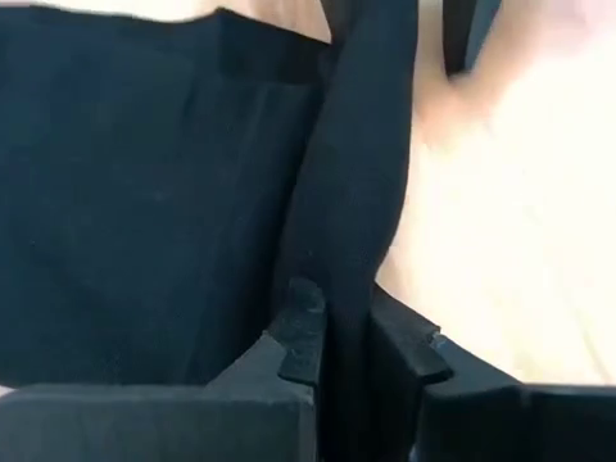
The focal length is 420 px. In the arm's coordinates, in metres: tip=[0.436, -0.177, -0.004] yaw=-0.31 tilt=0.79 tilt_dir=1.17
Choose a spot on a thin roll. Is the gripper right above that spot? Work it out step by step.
Thin roll: pixel (354, 193)
Going straight down, the gripper lands at: (338, 307)
Gap right in the image ≈ 0.002 m
Gap up in the image ≈ 0.023 m
Image right, in the arm's axes = (cos(yaw), sin(yaw)) = (cos(-0.31), sin(-0.31)) = (0.952, -0.305)
Image up, in the arm's axes = (-sin(yaw), cos(yaw)) = (0.305, 0.952)
Move = gap right × image right + gap up × image up = 0.002 × (0.952, -0.305) + 0.023 × (0.305, 0.952) = (0.009, 0.021) m
Target = tip + move = (0.436, -0.177) + (0.009, 0.021) = (0.445, -0.156) m
Distance to move = √(0.009² + 0.021²) = 0.023 m
Lined up (within 0.02 m)? 0.023 ≥ 0.02, so no
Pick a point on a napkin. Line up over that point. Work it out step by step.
Napkin: pixel (80, 193)
Going straight down, the gripper lands at: (338, 307)
Gap right in the image ≈ -0.070 m
Gap up in the image ≈ 0.029 m
Image right, in the arm's axes = (cos(yaw), sin(yaw)) = (cos(-0.31), sin(-0.31)) = (0.952, -0.305)
Image up, in the arm's axes = (-sin(yaw), cos(yaw)) = (0.305, 0.952)
Move = gap right × image right + gap up × image up = -0.070 × (0.952, -0.305) + 0.029 × (0.305, 0.952) = (-0.058, 0.049) m
Target = tip + move = (0.436, -0.177) + (-0.058, 0.049) = (0.378, -0.128) m
Distance to move = √((-0.058)² + 0.049²) = 0.076 m
Lined up already (within 0.02 m)? 0.076 ≥ 0.02, so no
